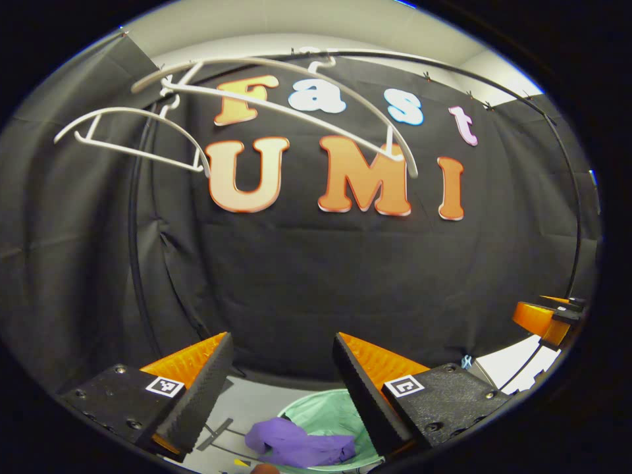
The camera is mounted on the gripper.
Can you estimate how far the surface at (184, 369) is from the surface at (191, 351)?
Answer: 2.2 cm
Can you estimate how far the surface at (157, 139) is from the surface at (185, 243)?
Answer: 57.0 cm
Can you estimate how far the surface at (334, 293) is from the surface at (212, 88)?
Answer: 116.6 cm
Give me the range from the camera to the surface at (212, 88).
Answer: 66.1 cm
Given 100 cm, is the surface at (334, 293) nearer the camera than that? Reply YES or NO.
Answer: YES
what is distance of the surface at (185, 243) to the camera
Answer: 72.2 cm
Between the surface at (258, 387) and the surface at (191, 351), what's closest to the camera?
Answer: the surface at (191, 351)
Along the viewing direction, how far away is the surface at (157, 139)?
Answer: 63.9 cm
